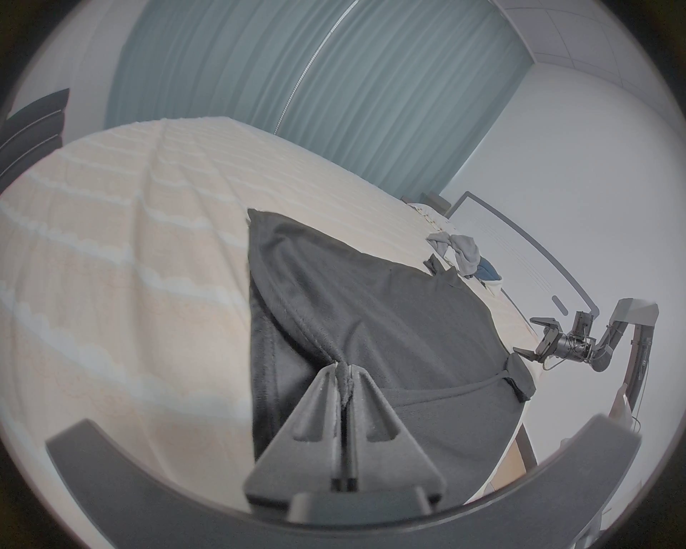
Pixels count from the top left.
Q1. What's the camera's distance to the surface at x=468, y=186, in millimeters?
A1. 1538 mm.

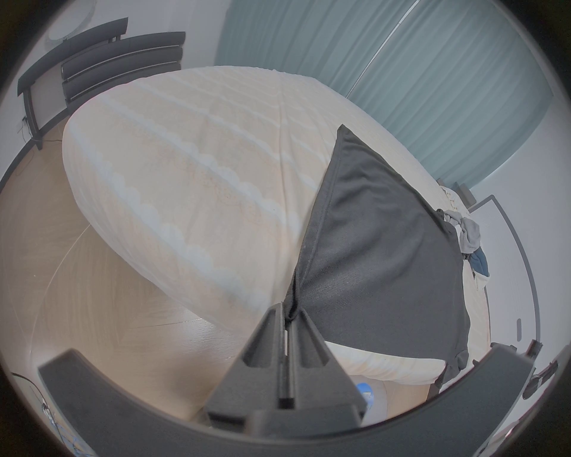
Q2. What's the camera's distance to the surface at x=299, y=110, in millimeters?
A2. 308 mm.

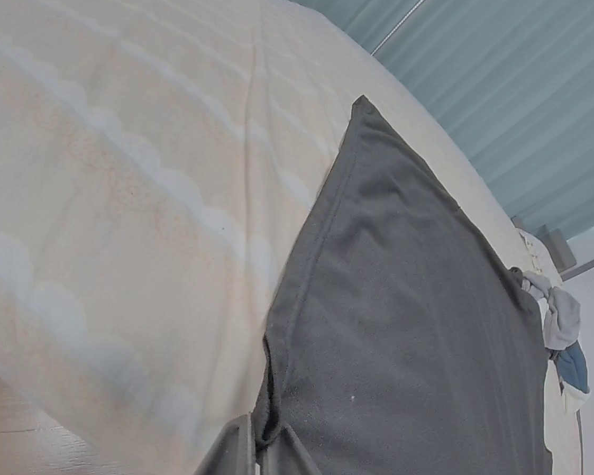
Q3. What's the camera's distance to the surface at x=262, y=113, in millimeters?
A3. 198 mm.

